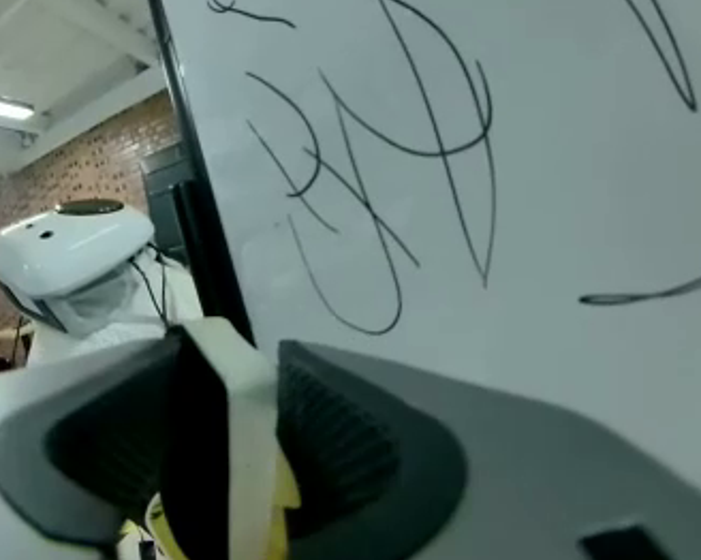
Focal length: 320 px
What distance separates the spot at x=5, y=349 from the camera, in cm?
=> 233.4 cm
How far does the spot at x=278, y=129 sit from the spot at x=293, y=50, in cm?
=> 3.8 cm
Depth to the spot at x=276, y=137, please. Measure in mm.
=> 139 mm
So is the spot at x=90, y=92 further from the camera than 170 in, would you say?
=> no
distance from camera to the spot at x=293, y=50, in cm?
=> 11.5 cm
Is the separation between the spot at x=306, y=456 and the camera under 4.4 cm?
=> no
